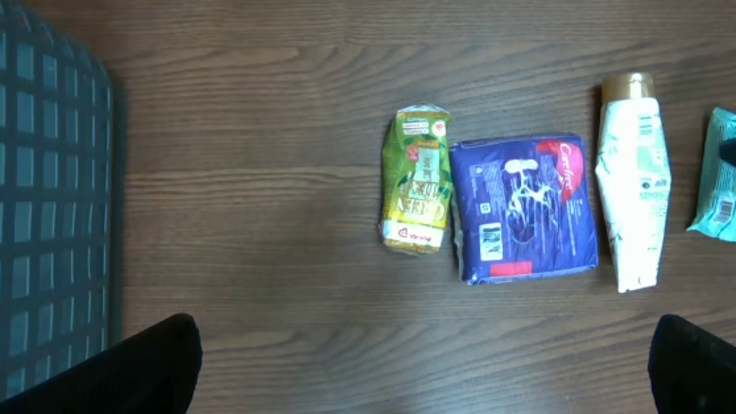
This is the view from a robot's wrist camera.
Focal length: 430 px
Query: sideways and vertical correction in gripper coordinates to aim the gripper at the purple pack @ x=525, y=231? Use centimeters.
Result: Right: 9.5 cm; down: 12.8 cm.
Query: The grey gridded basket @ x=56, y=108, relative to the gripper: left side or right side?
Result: Left.
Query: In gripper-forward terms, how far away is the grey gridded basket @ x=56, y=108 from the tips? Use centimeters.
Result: 23.1 cm.
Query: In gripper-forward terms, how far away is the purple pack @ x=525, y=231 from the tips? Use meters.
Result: 0.250 m.
